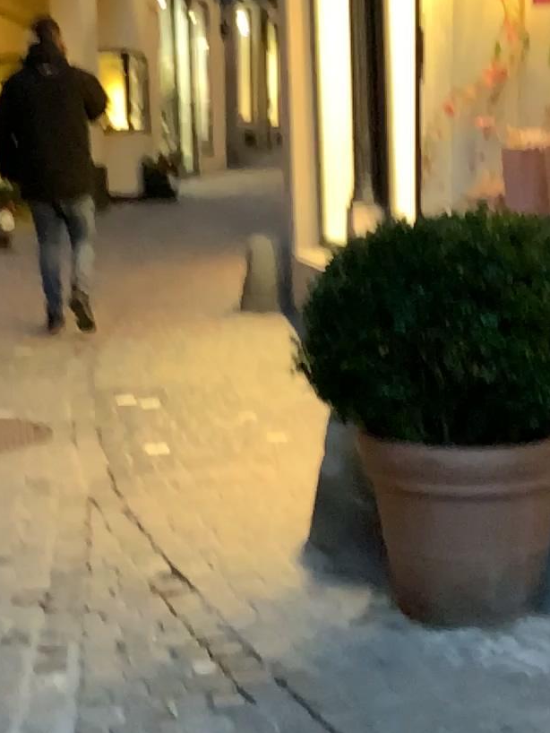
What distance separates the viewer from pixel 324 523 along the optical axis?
13.9 feet

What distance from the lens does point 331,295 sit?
131 inches

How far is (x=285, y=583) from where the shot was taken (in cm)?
388

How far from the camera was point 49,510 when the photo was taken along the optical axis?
4.64 metres

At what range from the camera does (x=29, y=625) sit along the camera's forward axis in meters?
3.60

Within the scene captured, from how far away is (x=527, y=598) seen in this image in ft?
11.8
